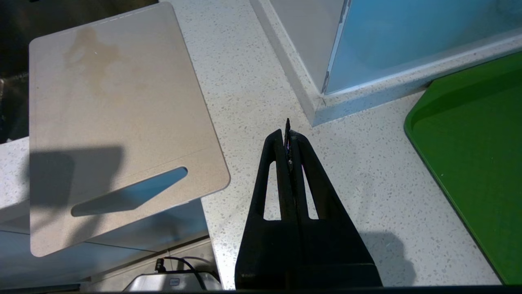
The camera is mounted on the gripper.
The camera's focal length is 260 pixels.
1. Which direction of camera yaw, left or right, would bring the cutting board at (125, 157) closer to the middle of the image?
Left.
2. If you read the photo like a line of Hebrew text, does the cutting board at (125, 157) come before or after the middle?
After.
